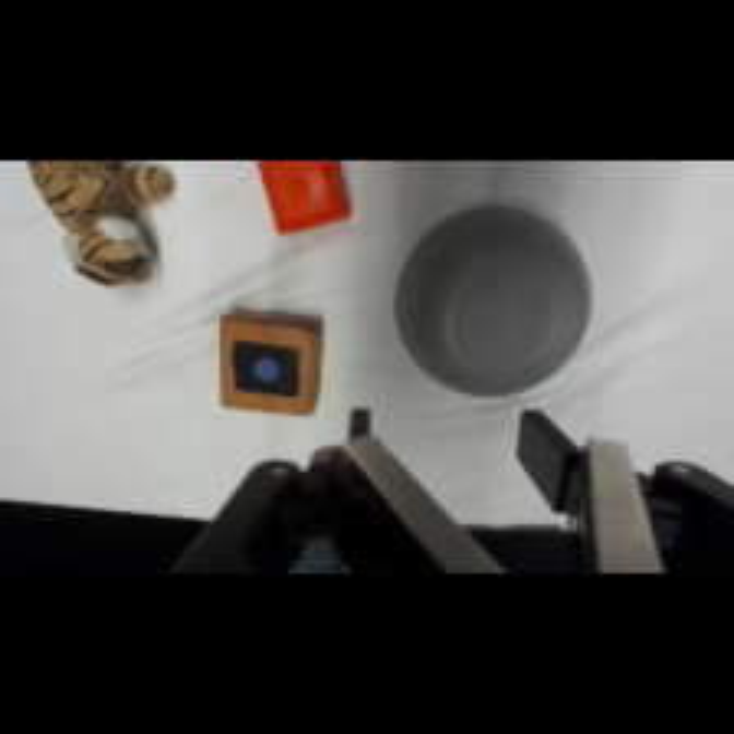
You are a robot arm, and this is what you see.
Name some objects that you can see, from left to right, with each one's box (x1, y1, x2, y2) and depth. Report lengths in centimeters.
tiger plush toy: [29, 161, 174, 285]; 30.6 cm
wooden block: [220, 308, 324, 416]; 36.6 cm
red plastic tray: [259, 161, 351, 233]; 30.4 cm
gray bowl: [396, 206, 593, 396]; 30.9 cm

